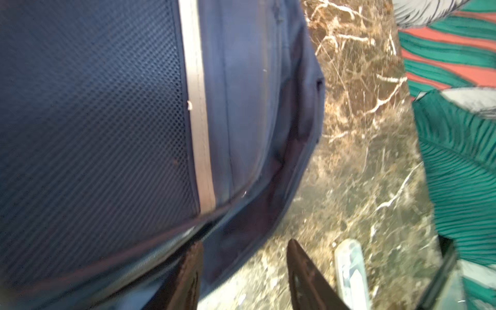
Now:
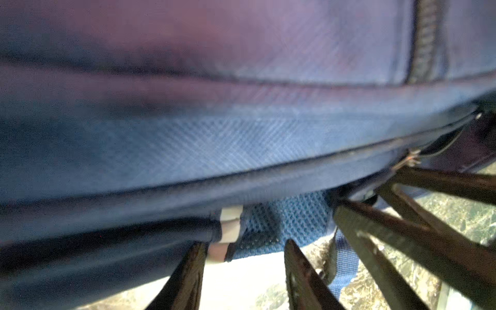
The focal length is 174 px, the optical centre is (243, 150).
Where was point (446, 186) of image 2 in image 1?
moved
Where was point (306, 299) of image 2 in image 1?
on the gripper
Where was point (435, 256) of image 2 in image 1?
moved
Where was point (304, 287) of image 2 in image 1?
on the gripper
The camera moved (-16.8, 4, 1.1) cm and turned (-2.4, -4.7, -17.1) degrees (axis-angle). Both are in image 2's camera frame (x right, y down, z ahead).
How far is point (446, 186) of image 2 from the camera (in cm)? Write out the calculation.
In image 1: it moved, so can't triangulate
Depth by eye ≈ 8.4 cm
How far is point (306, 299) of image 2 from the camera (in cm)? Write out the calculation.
In image 1: it moves with the camera, so can't triangulate
Depth by eye ≈ 6.4 cm
